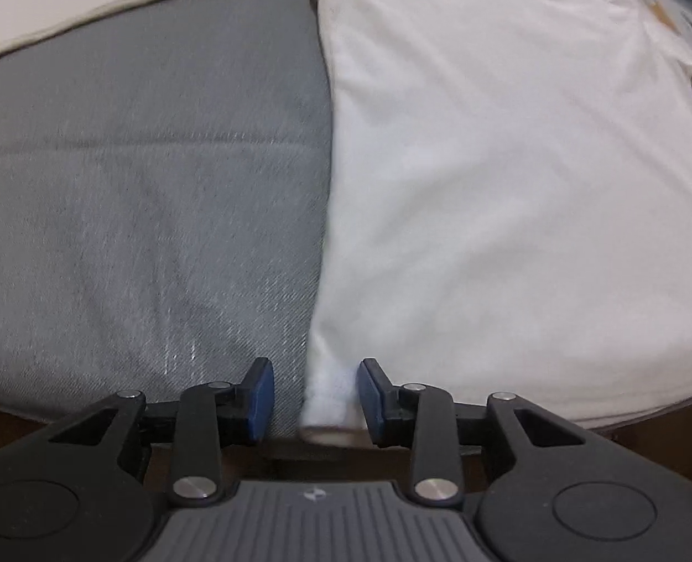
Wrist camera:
Point to a white long-sleeved shirt, then give the depth in millimeters. Return JSON.
Answer: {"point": [506, 164], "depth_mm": 236}
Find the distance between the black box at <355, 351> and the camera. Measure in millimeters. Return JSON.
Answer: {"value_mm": null}
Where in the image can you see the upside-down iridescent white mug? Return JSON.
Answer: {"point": null}
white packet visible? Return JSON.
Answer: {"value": false}
